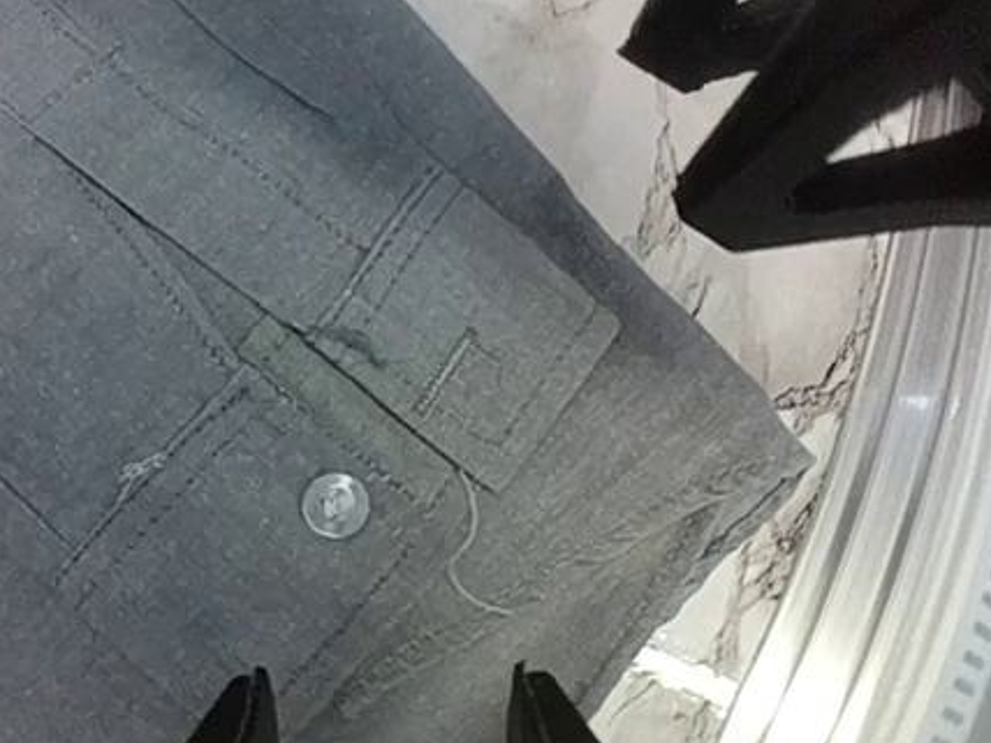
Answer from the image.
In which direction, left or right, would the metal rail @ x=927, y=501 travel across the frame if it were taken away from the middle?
right
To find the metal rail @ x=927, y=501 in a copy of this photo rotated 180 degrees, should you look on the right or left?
left
